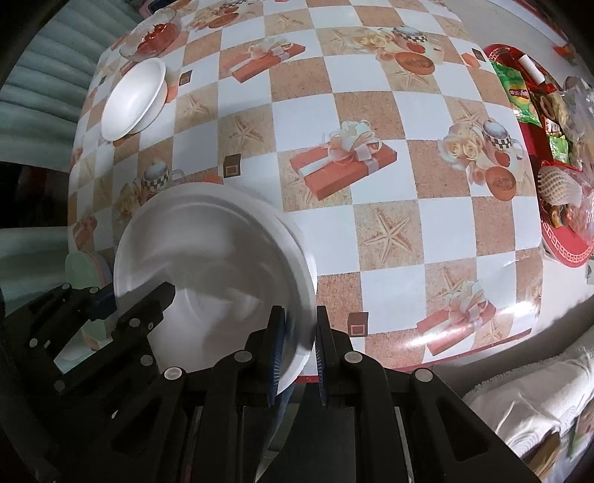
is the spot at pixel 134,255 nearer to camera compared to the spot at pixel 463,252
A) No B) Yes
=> B
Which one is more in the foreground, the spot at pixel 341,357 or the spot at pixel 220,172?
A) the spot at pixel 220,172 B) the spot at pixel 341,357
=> B
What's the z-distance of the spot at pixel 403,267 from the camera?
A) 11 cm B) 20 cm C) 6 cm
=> B
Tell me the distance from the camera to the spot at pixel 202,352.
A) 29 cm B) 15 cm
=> B
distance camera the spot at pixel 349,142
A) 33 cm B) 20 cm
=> B
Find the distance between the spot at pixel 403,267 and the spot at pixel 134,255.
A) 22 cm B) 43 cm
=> A
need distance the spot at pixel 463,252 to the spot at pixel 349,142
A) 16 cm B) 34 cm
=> A
